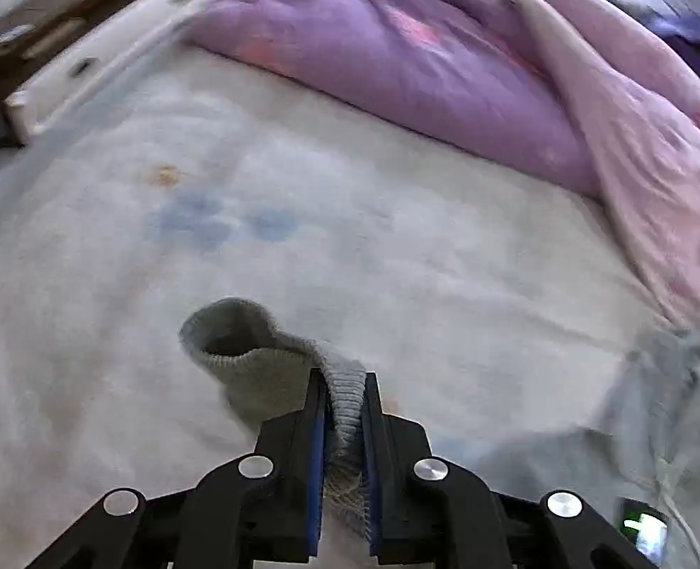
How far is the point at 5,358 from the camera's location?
40.0 cm

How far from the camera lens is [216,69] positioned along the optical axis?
686 millimetres

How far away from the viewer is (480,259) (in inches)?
22.37

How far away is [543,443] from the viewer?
1.461 ft

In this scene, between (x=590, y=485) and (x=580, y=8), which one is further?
(x=580, y=8)

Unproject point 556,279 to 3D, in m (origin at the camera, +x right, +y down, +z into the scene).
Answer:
(0.294, -0.006, 0.570)

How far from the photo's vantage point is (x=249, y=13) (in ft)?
2.189

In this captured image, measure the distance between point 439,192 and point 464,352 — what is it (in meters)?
0.245

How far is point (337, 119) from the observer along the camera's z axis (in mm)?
663

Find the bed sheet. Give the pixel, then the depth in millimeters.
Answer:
(129, 243), 500 millimeters

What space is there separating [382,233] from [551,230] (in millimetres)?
272

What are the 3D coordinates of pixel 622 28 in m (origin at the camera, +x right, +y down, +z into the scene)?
(0.684, -0.630, 0.782)

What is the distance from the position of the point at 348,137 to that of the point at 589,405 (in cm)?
51.9

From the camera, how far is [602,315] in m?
0.551

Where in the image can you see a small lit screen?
[646,526]

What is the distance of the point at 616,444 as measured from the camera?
0.446 meters

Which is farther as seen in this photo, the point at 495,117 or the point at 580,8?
the point at 580,8

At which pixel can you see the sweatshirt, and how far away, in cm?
[674,406], 46.5 cm

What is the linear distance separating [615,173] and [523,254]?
233 millimetres

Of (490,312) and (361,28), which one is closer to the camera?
(490,312)
